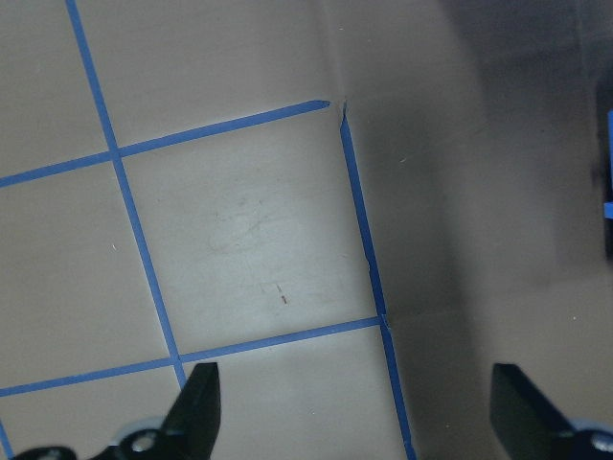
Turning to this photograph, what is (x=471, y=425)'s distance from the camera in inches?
19.92

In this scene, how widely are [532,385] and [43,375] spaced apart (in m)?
0.566

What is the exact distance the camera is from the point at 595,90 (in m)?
0.433

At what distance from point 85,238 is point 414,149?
0.368m

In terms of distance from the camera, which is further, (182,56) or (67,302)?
(67,302)

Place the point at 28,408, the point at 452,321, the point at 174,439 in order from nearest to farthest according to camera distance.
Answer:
the point at 174,439 → the point at 452,321 → the point at 28,408

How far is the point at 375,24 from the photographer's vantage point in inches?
17.06

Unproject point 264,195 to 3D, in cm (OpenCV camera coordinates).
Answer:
(-4.9, -3.7, 47.1)

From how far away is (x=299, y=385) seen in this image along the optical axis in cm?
50.9

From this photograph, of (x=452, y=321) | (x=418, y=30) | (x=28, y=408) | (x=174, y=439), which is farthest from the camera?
(x=28, y=408)

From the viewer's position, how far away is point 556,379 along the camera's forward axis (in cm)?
49.0

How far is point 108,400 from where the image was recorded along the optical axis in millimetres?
527

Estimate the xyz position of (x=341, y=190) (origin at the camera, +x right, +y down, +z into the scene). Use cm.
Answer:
(3.2, -4.2, 46.5)

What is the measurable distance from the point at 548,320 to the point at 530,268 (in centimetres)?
6.2

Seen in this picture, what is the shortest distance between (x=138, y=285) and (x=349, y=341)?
0.803ft

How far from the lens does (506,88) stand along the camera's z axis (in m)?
0.438

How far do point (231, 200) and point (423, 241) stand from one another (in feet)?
0.687

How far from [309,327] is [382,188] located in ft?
0.569

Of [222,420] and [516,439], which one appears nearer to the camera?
[516,439]

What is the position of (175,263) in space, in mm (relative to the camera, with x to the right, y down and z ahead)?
(-149, 36, 490)

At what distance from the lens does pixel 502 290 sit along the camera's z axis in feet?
1.561

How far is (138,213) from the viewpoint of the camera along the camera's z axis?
0.482 m

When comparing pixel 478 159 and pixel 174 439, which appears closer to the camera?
pixel 174 439
